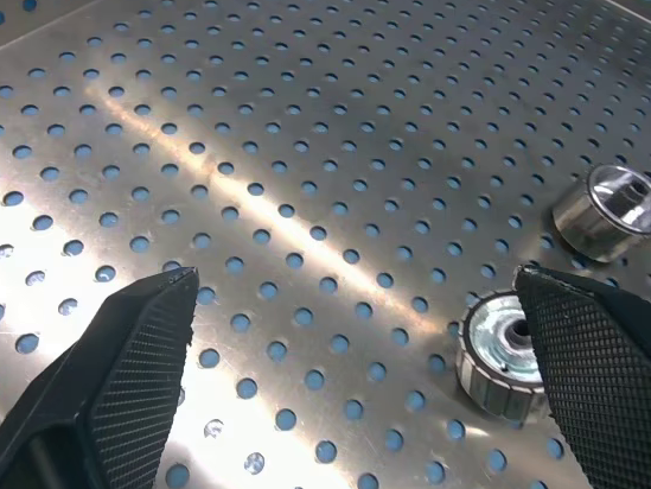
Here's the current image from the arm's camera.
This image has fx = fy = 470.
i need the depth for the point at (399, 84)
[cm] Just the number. 24.9
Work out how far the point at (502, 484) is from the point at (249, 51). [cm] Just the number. 21.6
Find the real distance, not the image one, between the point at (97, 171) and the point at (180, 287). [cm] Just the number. 11.6
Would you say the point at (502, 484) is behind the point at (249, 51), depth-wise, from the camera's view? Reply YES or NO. NO
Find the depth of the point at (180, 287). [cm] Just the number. 9.1
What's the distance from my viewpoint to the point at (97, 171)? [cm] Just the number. 18.2
